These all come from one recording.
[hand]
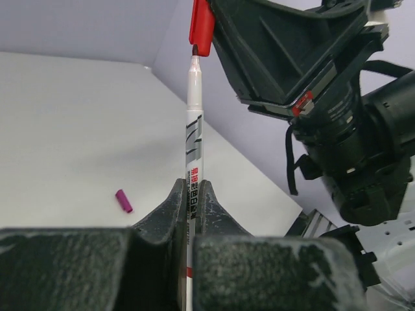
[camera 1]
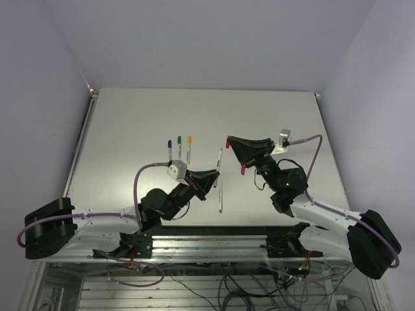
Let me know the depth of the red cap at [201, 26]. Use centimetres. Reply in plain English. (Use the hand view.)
Roughly 15.1 cm.
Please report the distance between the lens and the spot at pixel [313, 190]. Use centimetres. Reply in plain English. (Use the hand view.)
Somewhere near 68.9 cm.
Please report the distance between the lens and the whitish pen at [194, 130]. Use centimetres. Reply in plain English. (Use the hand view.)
14.4 cm from the camera.
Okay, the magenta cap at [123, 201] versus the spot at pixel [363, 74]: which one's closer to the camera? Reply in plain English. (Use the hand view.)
I'd say the magenta cap at [123, 201].
